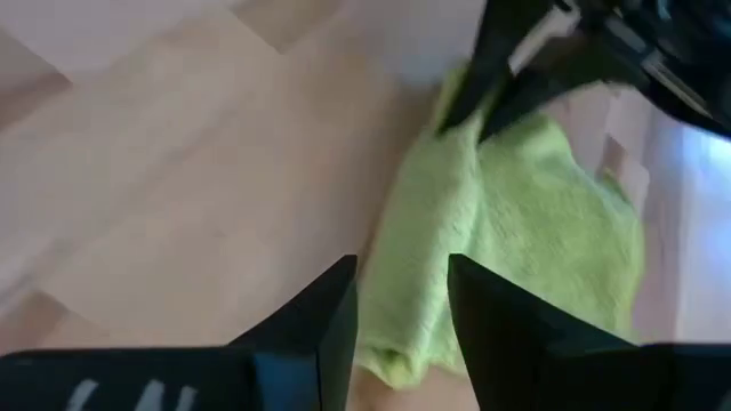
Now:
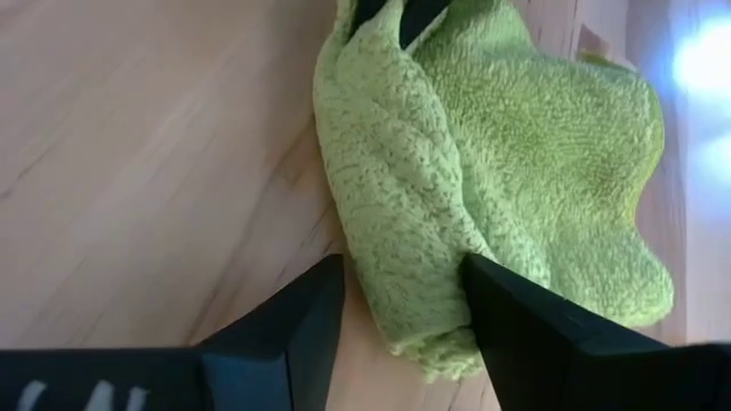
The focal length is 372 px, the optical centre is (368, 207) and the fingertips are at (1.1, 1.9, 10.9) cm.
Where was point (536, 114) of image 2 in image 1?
[557, 218]
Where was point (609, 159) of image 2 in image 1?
[606, 263]
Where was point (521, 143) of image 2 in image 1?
[546, 240]
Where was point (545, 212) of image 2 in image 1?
[558, 294]
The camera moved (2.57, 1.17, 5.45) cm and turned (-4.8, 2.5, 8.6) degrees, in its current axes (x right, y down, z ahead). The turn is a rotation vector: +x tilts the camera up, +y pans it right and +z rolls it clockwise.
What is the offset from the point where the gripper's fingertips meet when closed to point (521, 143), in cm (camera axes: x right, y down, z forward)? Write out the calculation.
Same point in image 1: (546, 240)
Lens distortion: small
With the camera's turn undone = (546, 240) rotated by (4.8, -2.5, -8.6) degrees = (527, 183)
Shift in y = 183 - 143 = 40 px
Pixels from centre = 183 - 207 = -24 px
Depth = (focal length · move down - pixels from centre · move ahead) / shift = (372 · 1.17 - (-24) · 5.45) / 40 = (435.24 - (-130.8)) / 40 = 566.04 / 40 = 14.2 cm
Right of the camera = (x - centre x) · depth / focal length = (521 - 368) · 14.2 / 372 = 5.8 cm
Down from the camera = (y - centre y) · depth / focal length = (143 - 207) · 14.2 / 372 = -2.4 cm
Offset = (right, down, depth) - fingertips = (5.8, -2.4, 14.2) - (1.1, 1.9, 10.9) = (4.7, -4.3, 3.3) cm
Between the fingers? no
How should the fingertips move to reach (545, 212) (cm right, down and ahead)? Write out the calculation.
Same point in image 1: (558, 294)
Lens distortion: small
With the camera's turn undone = (558, 294) rotated by (4.8, -2.5, -8.6) degrees = (544, 233)
Shift in y = 233 - 212 = 21 px
Pixels from centre = 233 - 207 = 26 px
Depth = (focal length · move down - pixels from centre · move ahead) / shift = (372 · 1.17 - 26 · 5.45) / 21 = (435.24 - 141.7) / 21 = 293.54 / 21 = 14.0 cm
Right of the camera = (x - centre x) · depth / focal length = (545 - 368) · 14.0 / 372 = 6.7 cm
Down from the camera = (y - centre y) · depth / focal length = (212 - 207) · 14.0 / 372 = 0.2 cm
Offset = (right, down, depth) - fingertips = (6.7, 0.2, 14.0) - (1.1, 1.9, 10.9) = (5.6, -1.7, 3.1) cm
Between the fingers? no
